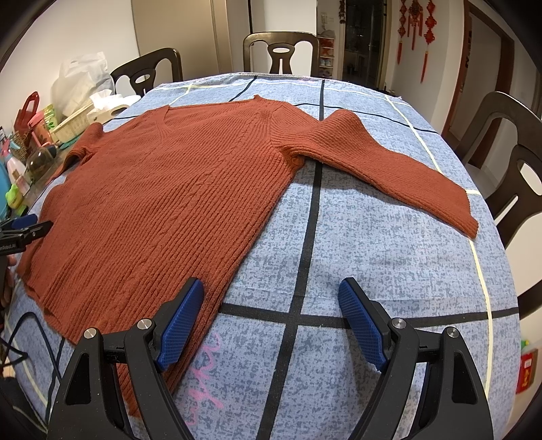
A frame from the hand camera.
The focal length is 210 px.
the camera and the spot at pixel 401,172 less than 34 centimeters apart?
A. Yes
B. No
A. Yes
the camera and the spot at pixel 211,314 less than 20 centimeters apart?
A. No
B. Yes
B. Yes
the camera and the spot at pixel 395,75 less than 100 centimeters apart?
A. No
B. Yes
A. No
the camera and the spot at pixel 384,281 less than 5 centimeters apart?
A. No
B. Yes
A. No
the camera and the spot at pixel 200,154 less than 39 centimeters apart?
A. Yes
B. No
A. Yes
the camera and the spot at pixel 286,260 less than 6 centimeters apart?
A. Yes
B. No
B. No
